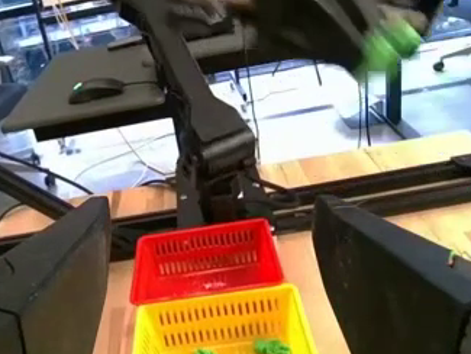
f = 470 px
What's the depth of the yellow tray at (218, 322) in this frame? Give it in cm. Answer in a sentence. The depth is 45.3 centimetres.
Homework: in the wrist camera image, how far above or below the gripper axis is the yellow tray? Give it in cm. Answer in a sentence. Moving 27.4 centimetres down aligns it.
